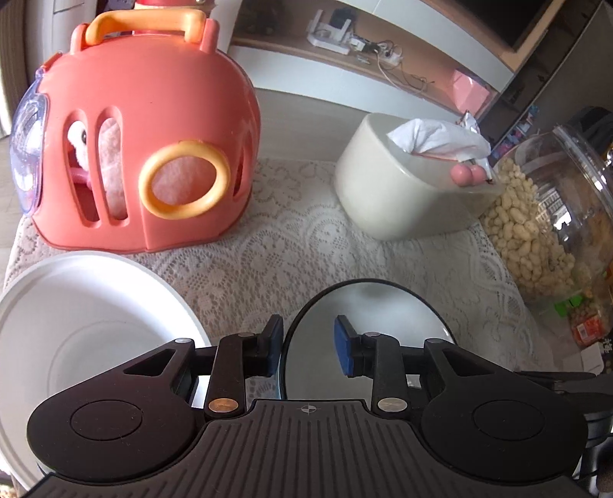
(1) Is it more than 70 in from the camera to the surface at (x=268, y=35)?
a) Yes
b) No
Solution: b
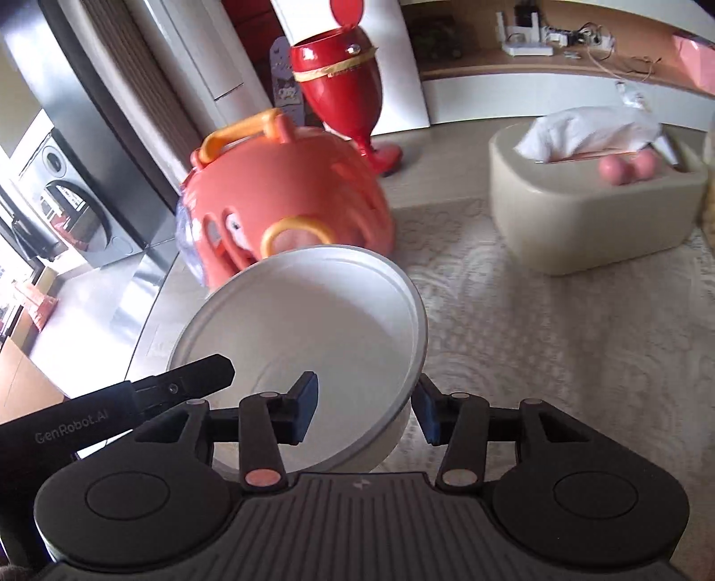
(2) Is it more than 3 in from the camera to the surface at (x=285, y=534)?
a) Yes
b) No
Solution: b
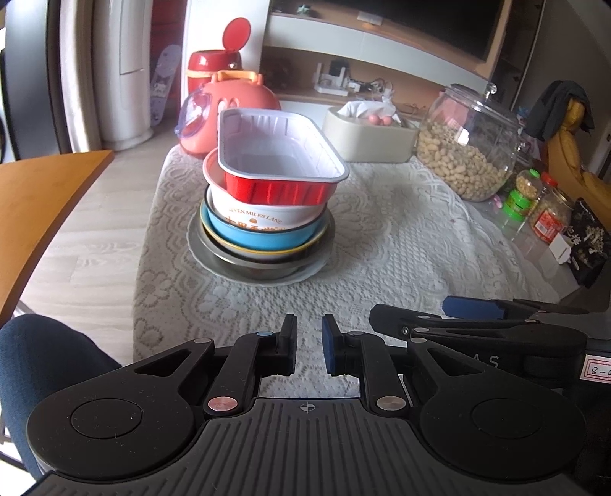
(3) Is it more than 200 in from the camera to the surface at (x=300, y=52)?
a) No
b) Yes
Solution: a
